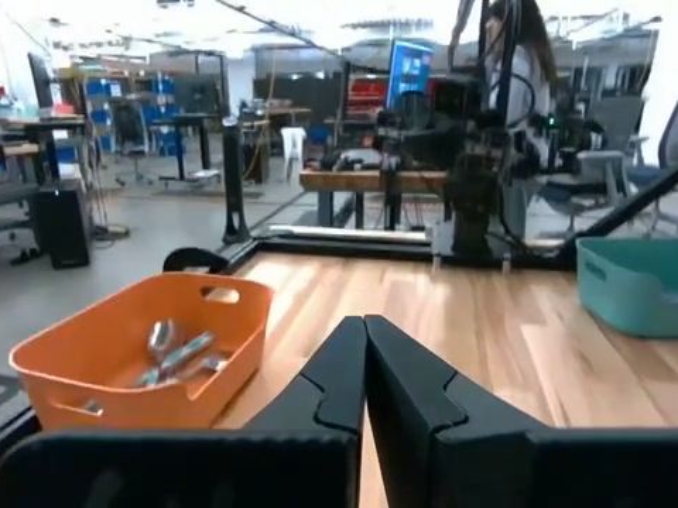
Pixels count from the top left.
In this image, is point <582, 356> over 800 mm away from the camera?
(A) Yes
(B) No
(B) No
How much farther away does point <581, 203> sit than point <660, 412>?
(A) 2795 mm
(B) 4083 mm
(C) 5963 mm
(A) 2795 mm
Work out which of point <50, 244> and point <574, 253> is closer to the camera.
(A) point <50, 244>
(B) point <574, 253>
(B) point <574, 253>
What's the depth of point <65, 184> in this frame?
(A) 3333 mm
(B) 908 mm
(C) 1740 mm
(A) 3333 mm
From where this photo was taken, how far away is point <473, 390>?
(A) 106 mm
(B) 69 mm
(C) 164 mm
(B) 69 mm
